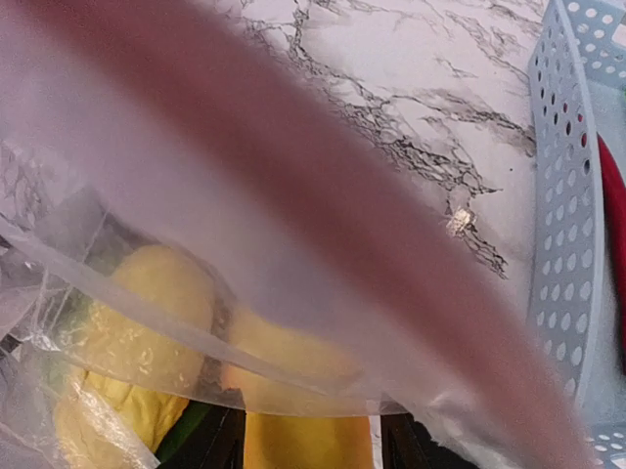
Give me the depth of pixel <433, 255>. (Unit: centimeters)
Pixel <433, 255> sits about 19.7 cm away.

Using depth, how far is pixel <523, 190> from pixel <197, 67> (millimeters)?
It's about 265 mm.

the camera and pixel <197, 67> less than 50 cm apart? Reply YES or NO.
YES

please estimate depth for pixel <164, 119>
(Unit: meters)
Around 0.225 m.

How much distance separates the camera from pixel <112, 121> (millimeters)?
I'd estimate 222 mm.

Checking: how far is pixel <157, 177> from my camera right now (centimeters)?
Maybe 21.8 cm.

